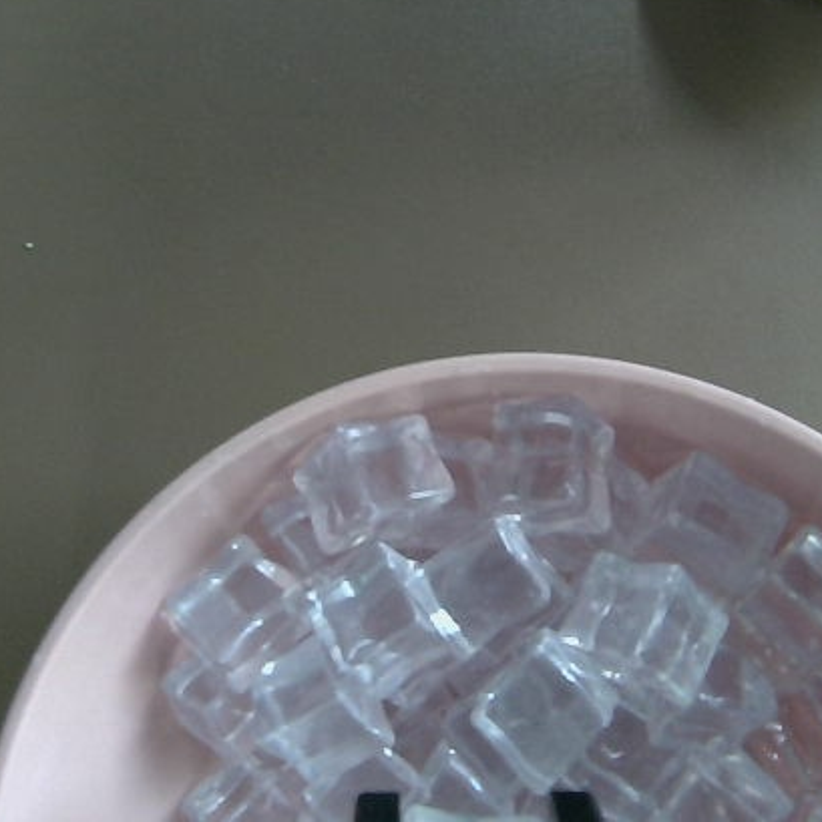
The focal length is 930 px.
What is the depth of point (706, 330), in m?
0.26
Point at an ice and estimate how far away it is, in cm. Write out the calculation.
Pixel: (372, 475)
Edge pixels: (308, 504), (437, 453)
Size in pixels = √((437 − 308)² + (504 − 453)²) = 139 px
Real size ≈ 2.9 cm
Depth = focal length × real size / size in pixels = 930 × 2.9 / 139 = 19.4 cm
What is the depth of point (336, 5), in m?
0.28
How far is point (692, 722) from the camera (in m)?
0.20
